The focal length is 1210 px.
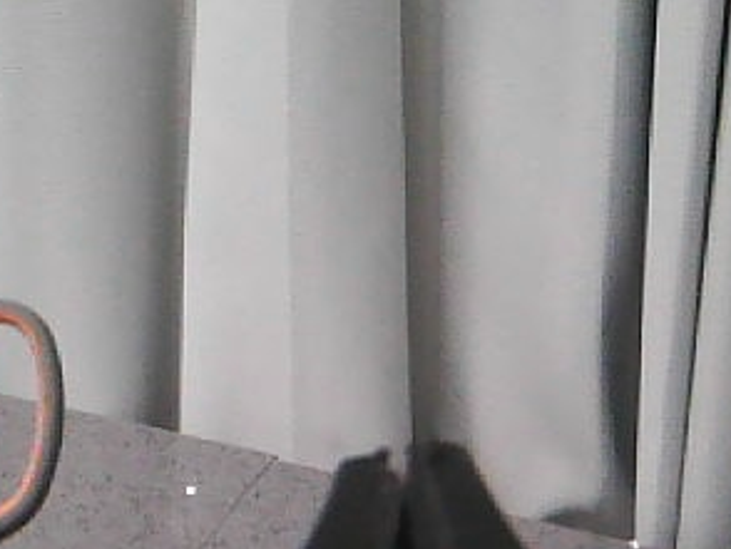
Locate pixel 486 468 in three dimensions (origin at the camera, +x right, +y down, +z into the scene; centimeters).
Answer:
(6.4, 10.3, 65.1)

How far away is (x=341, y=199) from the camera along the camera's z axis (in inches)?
22.81

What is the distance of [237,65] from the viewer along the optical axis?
0.58m

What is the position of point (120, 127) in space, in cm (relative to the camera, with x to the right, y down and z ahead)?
(-12.5, -7.5, 62.6)

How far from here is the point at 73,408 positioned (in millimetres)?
672

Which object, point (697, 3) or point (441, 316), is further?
point (441, 316)

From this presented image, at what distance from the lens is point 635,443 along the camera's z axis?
0.62 metres

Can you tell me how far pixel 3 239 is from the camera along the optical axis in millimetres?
649

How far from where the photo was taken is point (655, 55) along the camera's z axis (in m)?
0.55

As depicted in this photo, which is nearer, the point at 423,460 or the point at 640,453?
the point at 423,460

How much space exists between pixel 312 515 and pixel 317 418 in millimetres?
55

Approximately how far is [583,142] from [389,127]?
9.3 cm

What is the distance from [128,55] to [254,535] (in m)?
0.24

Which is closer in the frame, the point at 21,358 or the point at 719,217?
the point at 719,217

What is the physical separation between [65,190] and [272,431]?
0.16 m

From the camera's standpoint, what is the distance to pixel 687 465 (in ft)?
1.95

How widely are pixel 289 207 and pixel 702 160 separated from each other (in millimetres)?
194

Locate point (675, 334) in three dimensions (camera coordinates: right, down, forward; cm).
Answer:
(14.6, 2.8, 57.0)

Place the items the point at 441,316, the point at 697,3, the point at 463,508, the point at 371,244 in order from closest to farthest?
the point at 463,508
the point at 697,3
the point at 371,244
the point at 441,316

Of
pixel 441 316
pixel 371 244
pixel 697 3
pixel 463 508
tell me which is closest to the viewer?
pixel 463 508

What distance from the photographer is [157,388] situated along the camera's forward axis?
67.8 cm

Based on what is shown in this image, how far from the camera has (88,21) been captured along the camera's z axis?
604 millimetres

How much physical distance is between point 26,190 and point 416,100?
0.21m
